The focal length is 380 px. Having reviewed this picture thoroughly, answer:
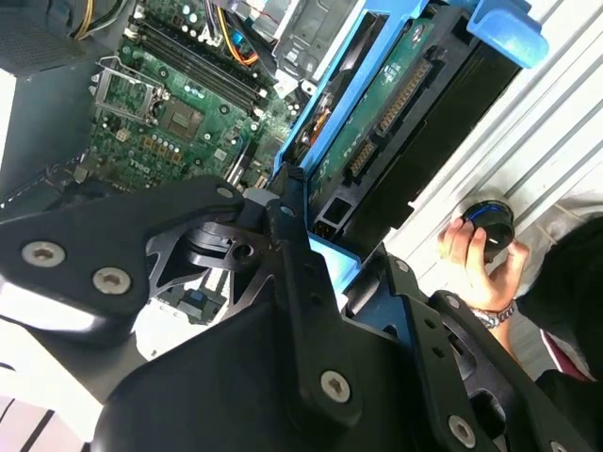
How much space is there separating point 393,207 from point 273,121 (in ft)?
1.085

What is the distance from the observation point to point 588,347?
2.236ft

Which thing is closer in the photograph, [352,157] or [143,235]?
[143,235]

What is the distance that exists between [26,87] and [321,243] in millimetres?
308

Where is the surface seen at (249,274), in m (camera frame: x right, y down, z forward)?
(-0.015, 0.015, 0.111)

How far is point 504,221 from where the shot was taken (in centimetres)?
43.9

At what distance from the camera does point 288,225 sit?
0.112 metres

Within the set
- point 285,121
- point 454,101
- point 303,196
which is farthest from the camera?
point 285,121

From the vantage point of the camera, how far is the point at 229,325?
0.074 metres

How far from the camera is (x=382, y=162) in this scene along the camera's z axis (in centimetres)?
11.7

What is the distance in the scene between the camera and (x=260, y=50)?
0.334 meters

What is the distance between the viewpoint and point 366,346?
85 millimetres

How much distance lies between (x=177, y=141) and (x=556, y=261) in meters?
0.728

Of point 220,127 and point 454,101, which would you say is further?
point 220,127

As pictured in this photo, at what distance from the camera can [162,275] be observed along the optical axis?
101mm

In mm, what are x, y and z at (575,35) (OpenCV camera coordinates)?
(281, -193, 378)

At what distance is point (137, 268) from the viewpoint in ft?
0.234

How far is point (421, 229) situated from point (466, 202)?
0.068 metres

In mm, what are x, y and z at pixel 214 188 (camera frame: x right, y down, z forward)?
(-25, -10, 109)

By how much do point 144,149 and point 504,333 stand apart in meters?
0.569

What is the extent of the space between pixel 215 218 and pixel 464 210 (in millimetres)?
438

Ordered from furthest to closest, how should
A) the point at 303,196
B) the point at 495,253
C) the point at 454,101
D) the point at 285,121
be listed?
the point at 495,253, the point at 285,121, the point at 303,196, the point at 454,101

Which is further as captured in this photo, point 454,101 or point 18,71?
point 18,71
